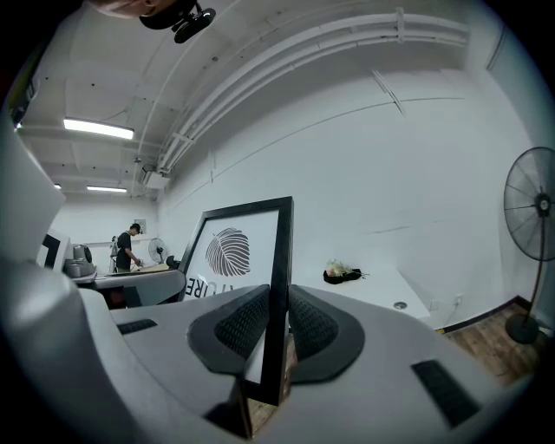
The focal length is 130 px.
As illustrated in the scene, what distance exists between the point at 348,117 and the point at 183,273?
4.934 feet

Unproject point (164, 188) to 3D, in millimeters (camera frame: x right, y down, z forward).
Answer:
(-3823, -1066, 3491)

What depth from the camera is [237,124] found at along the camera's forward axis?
1680 mm

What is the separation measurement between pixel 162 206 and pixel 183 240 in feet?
7.506

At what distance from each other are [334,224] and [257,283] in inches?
41.40

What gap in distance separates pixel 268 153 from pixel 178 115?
6.348ft

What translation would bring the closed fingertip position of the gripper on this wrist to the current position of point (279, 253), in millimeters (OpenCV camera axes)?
(8, -21, 17)

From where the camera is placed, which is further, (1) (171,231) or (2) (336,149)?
(1) (171,231)

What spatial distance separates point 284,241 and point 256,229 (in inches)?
1.39

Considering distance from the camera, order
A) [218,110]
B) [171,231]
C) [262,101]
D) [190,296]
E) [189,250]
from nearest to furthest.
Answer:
[190,296] → [189,250] → [218,110] → [262,101] → [171,231]

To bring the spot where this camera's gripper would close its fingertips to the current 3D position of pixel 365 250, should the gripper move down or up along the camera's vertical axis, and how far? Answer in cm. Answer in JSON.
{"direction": "down", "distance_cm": 18.3}

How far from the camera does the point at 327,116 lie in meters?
1.038

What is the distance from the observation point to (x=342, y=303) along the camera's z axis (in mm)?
70

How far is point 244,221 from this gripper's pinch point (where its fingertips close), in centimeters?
7.5

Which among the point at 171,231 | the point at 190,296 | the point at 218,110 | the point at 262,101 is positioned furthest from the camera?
the point at 171,231

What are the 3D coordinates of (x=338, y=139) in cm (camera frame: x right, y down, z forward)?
(53.5, -72.8, 100.3)

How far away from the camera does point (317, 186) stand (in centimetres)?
111.9

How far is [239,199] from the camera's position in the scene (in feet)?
5.296

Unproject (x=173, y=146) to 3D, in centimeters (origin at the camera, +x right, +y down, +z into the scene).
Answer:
(-173.4, -121.7, 165.1)

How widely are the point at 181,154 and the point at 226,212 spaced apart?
107.40 inches

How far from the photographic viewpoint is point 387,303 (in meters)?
0.489

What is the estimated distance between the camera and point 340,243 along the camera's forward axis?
1.023m

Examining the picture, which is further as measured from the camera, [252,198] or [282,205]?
[252,198]

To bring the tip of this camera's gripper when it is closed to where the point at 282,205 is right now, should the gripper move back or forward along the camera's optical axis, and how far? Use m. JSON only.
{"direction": "forward", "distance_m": 0.039}

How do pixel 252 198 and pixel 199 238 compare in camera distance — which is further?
pixel 252 198

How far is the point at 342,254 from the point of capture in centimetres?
101.3

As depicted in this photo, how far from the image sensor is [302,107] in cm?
116.6
